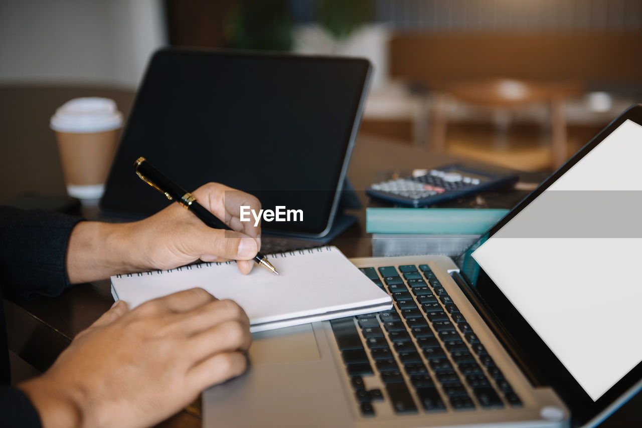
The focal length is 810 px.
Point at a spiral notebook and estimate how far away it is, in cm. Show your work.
Position in the image: (269, 290)
Edge pixels: (113, 283), (390, 298)
Span in the image = sqrt((390 - 113)**2 + (298 - 283)**2) = 277 px
Physical span ~ 21.8 cm
Depth = focal length * physical span / span in the image = 810 * 21.8 / 277 = 63.7 cm
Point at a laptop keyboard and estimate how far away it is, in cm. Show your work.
Position in the image: (419, 350)
Edge pixels: (360, 269), (520, 405)
Span in the image = sqrt((520 - 360)**2 + (405 - 269)**2) = 210 px
Physical span ~ 14.6 cm
Depth = focal length * physical span / span in the image = 810 * 14.6 / 210 = 56.3 cm
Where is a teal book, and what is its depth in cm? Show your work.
Position in the image: (432, 219)
Edge pixels: (365, 222), (505, 214)
Span in the image = sqrt((505 - 365)**2 + (222 - 214)**2) = 140 px
Physical span ~ 13.0 cm
Depth = focal length * physical span / span in the image = 810 * 13.0 / 140 = 75.2 cm
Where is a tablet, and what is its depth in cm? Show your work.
Position in the image: (243, 132)
Edge pixels: (120, 141), (359, 122)
Span in the image = sqrt((359 - 120)**2 + (141 - 122)**2) = 240 px
Physical span ~ 24.4 cm
Depth = focal length * physical span / span in the image = 810 * 24.4 / 240 = 82.3 cm
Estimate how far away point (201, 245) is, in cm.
66.5
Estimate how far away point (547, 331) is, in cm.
58.5
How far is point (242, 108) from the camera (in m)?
0.84
